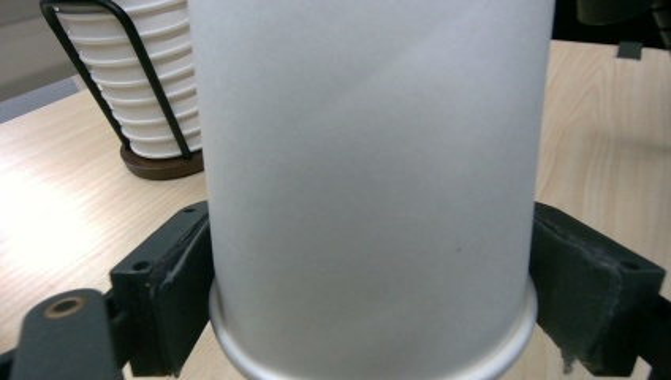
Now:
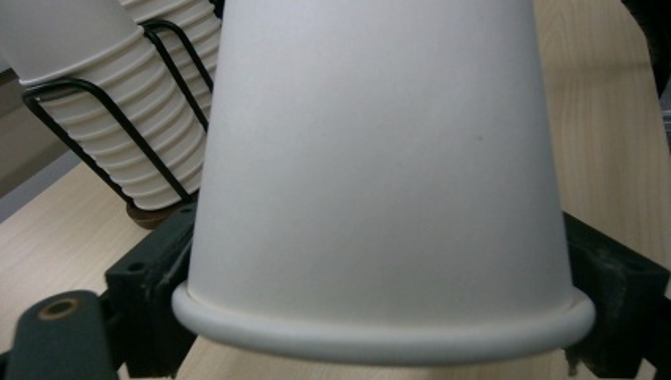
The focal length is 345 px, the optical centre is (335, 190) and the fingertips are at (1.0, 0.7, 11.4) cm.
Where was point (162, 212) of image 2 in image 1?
[158, 163]
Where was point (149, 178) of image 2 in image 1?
[154, 124]
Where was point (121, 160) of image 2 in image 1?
[128, 97]
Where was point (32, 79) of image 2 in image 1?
out of view
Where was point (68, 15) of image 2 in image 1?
out of view
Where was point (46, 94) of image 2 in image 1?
[67, 5]
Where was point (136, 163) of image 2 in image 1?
[144, 105]
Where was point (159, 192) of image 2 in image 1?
[160, 141]
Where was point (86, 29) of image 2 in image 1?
out of view
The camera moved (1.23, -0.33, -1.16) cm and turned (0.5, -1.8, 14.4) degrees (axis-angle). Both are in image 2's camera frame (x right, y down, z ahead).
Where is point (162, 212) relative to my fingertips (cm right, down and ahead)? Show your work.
Same point in image 1: (158, 163)
Lens distortion: small
Without the rotation = (158, 163) rotated by (-0.5, 1.8, -14.4) degrees = (171, 209)
Disparity in x = 171 − 162 = 9 px, too small to triangulate
Estimated depth ≈ 28.4 cm
Right of the camera ≈ -14.4 cm
Down from the camera ≈ 1.9 cm
From the fingertips = (right, down, depth) − fingertips = (-14.4, 1.9, 28.4) − (1.0, 0.7, 11.4) = (-15.4, 1.2, 17.0) cm
Between the fingers? no
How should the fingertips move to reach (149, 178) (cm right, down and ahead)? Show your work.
Same point in image 1: (154, 124)
Lens distortion: small
Without the rotation = (154, 124) rotated by (-0.5, 1.8, -14.4) degrees = (158, 173)
Disparity in x = 158 − 149 = 9 px, too small to triangulate
Estimated depth ≈ 26.5 cm
Right of the camera = (x − centre x) × depth ÷ focal length = (149 − 335) × 26.5 ÷ 345 = -14.3 cm
Down from the camera = (y − centre y) × depth ÷ focal length = (178 − 190) × 26.5 ÷ 345 = -0.9 cm
From the fingertips = (right, down, depth) − fingertips = (-14.3, -0.9, 26.5) − (1.0, 0.7, 11.4) = (-15.3, -1.6, 15.1) cm
Between the fingers? no
